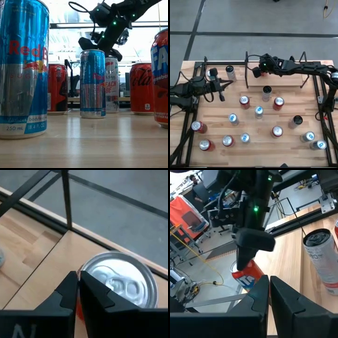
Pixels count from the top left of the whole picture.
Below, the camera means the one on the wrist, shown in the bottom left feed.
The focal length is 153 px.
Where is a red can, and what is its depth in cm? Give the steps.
Pixel: (118, 284)
Endpoints: (88, 260), (157, 291)
Size in the image = √((157 - 88)² + (291 - 260)²) = 76 px
Physical size ≈ 6.1 cm
Depth = focal length × physical size / size in the image = 153 × 6.1 / 76 = 12.3 cm
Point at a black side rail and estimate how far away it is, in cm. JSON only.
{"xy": [66, 198], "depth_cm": 21.7}
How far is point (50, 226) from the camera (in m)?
0.34
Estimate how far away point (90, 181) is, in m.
1.66
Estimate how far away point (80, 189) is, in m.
1.61
